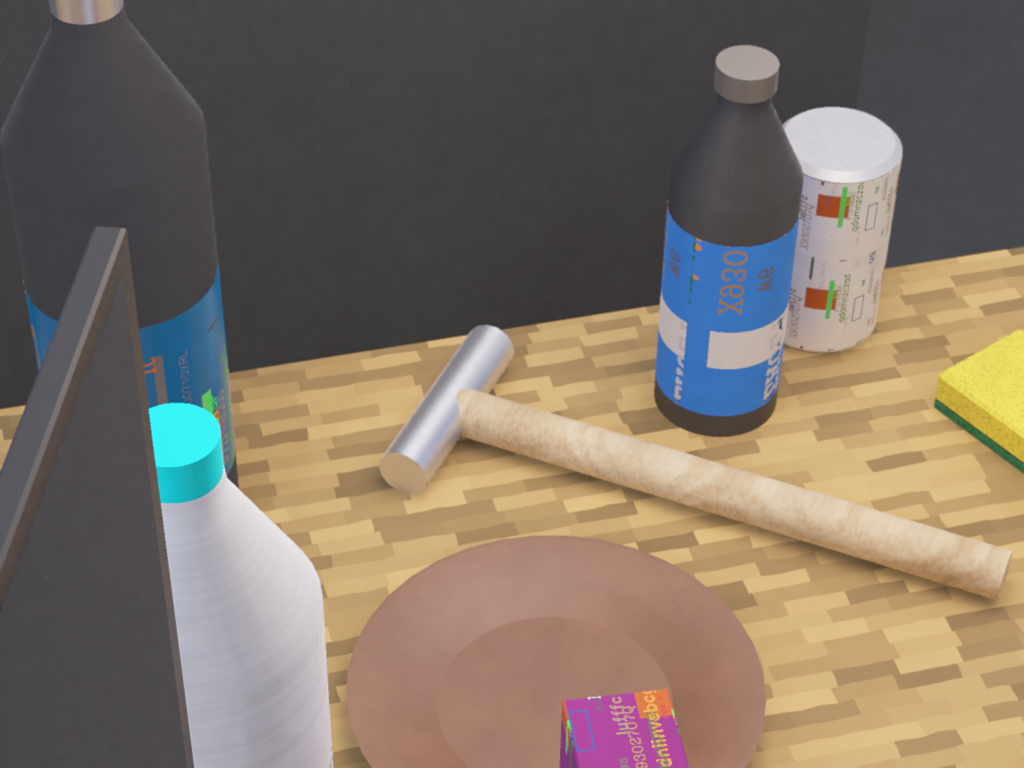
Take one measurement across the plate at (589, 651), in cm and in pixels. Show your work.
Real size ≈ 18.6 cm
Opposite edges: (353, 651), (755, 651)
Size in the image = 755 − 353 = 402 px
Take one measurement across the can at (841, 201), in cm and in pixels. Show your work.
Real size ≈ 13.1 cm
Opposite edges: (841, 108), (843, 349)
Size in the image = √((843 − 841)² + (349 − 108)²) = 241 px
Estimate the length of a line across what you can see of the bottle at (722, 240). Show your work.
Real size ≈ 6.5 cm
Opposite edges: (665, 236), (795, 246)
Size in the image = √((795 − 665)² + (246 − 236)²) = 130 px
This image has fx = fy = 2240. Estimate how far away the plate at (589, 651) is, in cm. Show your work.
Depth = focal length × real size ÷ size in the image = 2240 × 18.6 ÷ 402 = 103.6 cm
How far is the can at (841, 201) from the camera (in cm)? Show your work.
Depth = focal length × real size ÷ size in the image = 2240 × 13.1 ÷ 241 = 121.8 cm
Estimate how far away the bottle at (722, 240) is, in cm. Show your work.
Depth = focal length × real size ÷ size in the image = 2240 × 6.5 ÷ 130 = 112.0 cm
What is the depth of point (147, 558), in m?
0.60
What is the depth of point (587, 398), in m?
1.19
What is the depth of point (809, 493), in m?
1.10
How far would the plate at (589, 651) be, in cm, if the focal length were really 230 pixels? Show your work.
Depth = focal length × real size ÷ size in the image = 230 × 18.6 ÷ 402 = 10.6 cm
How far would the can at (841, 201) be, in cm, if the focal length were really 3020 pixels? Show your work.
Depth = focal length × real size ÷ size in the image = 3020 × 13.1 ÷ 241 = 164.2 cm
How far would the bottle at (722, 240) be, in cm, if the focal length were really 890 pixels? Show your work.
Depth = focal length × real size ÷ size in the image = 890 × 6.5 ÷ 130 = 44.5 cm
